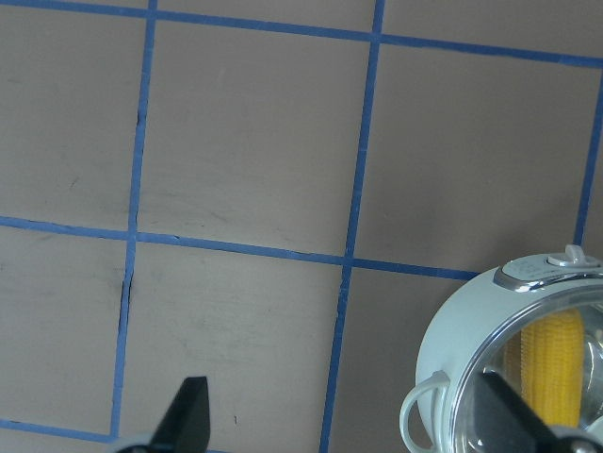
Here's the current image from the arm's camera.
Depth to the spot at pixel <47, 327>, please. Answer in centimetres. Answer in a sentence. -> The spot at pixel <47, 327> is at a depth of 49.2 centimetres.
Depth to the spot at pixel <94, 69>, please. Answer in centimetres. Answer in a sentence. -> In camera coordinates, the spot at pixel <94, 69> has a depth of 47.0 centimetres.
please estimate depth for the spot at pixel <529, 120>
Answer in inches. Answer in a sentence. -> Looking through the camera, the spot at pixel <529, 120> is about 18.0 inches away.
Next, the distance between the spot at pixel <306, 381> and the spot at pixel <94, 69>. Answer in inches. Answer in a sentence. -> The Euclidean distance from the spot at pixel <306, 381> to the spot at pixel <94, 69> measures 16.2 inches.
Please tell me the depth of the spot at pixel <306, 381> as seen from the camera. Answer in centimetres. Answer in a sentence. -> Relative to the camera, the spot at pixel <306, 381> sits at a depth of 48.6 centimetres.
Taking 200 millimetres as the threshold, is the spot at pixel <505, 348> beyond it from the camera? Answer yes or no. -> Yes
